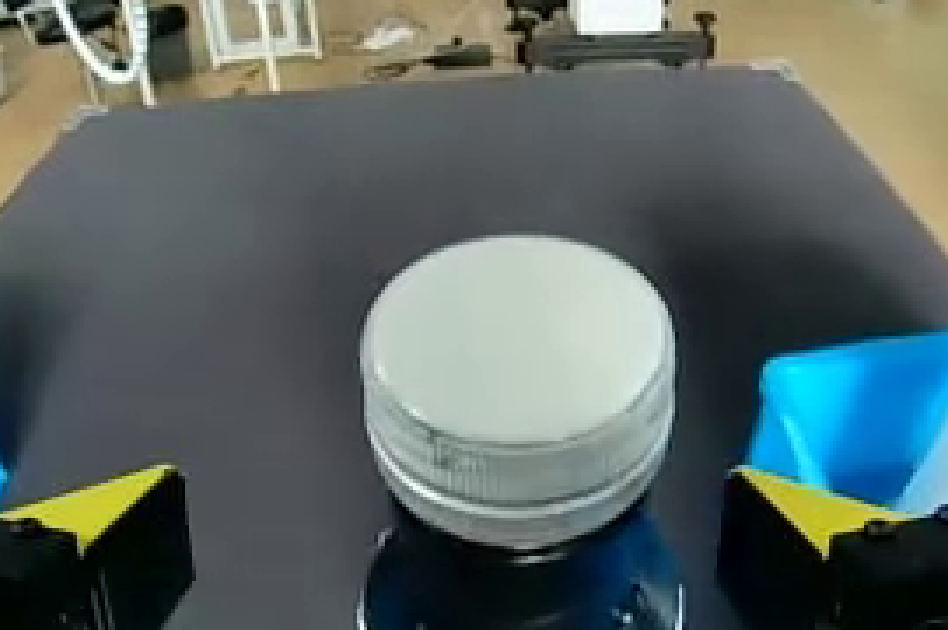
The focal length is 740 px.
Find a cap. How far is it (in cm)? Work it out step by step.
Position in the image: (515, 358)
Endpoints: (365, 392), (673, 392)
Size in the image = 673 - 365 = 308 px
True size ≈ 3.6 cm
Distance = focal length × true size / size in the image = 740 × 3.6 / 308 = 8.6 cm
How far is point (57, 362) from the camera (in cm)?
36.1
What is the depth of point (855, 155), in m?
0.511
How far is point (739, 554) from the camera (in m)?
0.096
